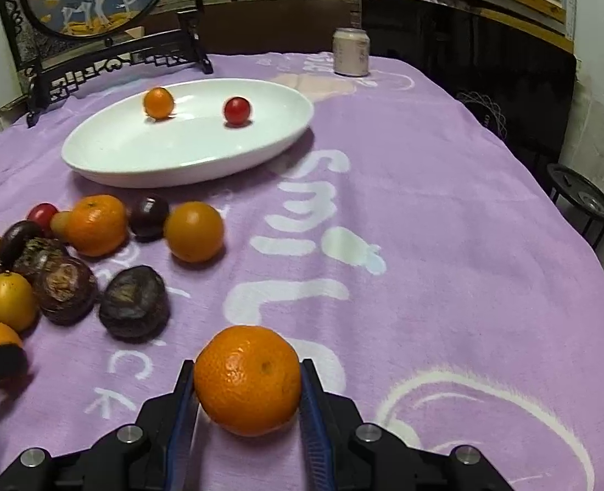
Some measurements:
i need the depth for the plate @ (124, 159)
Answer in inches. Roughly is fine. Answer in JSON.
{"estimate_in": 12}
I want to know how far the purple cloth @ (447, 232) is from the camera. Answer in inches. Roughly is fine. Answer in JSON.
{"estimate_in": 9}
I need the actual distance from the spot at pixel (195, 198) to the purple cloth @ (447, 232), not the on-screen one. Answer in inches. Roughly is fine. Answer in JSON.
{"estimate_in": 7}
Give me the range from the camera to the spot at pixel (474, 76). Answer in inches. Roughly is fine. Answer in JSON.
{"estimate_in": 78}
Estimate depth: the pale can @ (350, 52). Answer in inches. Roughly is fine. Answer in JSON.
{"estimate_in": 21}
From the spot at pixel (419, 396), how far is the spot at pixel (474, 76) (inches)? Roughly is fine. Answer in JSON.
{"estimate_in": 101}
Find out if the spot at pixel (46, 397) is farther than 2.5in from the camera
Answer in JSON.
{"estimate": true}
